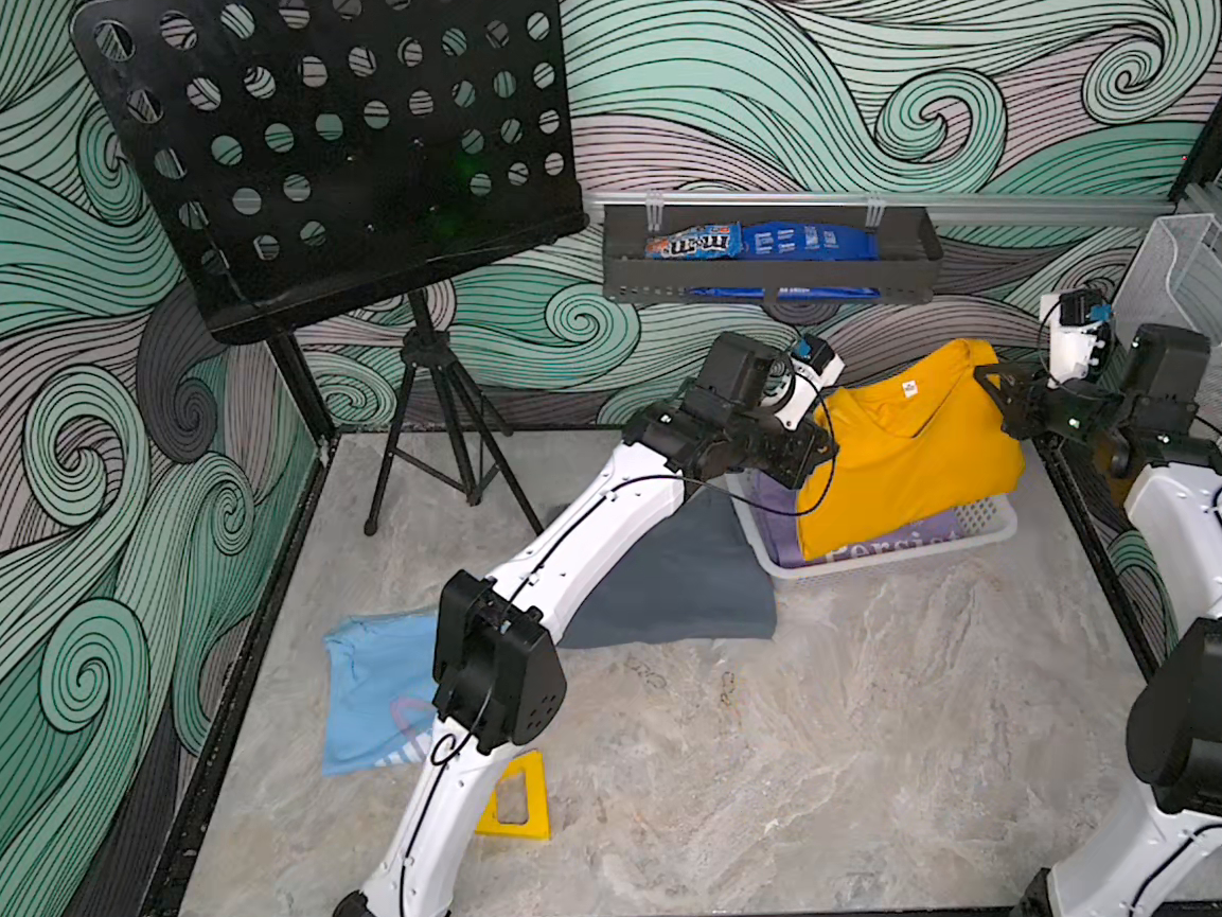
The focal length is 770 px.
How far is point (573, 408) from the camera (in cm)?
125.0
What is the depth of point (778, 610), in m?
1.022
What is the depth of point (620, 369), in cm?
119.9
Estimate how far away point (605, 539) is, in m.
0.607
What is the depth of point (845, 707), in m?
0.936
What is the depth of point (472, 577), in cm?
58.0
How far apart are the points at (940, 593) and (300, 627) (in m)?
0.846
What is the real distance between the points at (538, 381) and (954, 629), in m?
0.713
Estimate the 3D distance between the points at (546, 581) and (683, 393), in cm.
23.4
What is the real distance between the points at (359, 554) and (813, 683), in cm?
63.7
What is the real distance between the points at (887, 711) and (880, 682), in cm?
3.7
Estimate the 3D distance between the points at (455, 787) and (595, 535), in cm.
22.7
